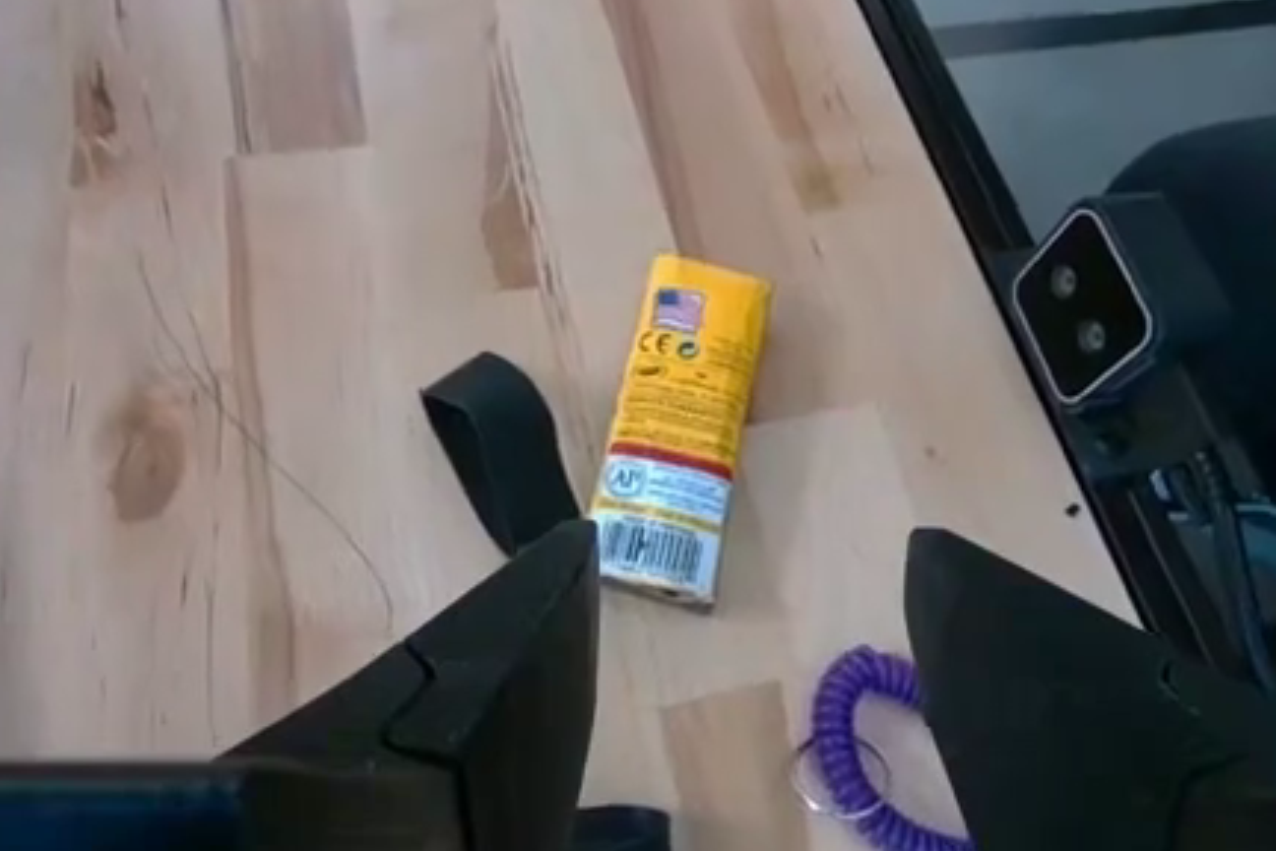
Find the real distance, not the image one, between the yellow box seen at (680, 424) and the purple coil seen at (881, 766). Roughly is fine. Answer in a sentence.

I get 10 centimetres.

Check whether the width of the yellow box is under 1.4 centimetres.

No.

